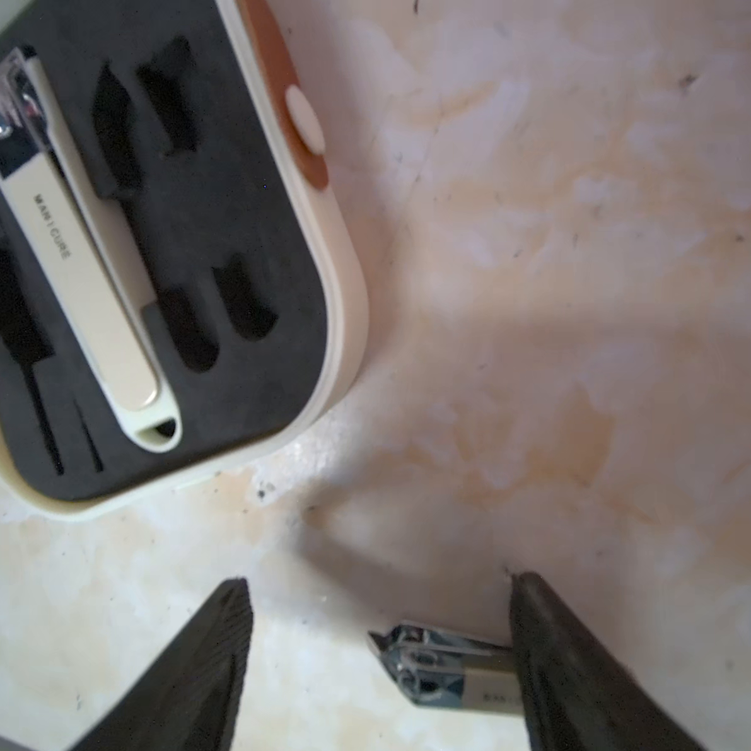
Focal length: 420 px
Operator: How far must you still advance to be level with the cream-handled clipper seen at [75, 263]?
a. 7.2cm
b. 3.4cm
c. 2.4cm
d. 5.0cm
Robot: b
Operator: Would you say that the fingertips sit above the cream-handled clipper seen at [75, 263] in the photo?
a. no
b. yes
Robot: a
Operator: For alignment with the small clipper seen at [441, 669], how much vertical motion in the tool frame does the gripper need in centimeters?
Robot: down by 1.2cm
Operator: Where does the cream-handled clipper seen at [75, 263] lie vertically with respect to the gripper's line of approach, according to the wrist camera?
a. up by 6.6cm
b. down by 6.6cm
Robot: a
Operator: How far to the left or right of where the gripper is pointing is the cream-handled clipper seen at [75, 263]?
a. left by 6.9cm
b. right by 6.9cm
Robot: a
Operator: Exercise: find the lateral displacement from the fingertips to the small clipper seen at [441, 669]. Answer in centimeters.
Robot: right by 1.5cm
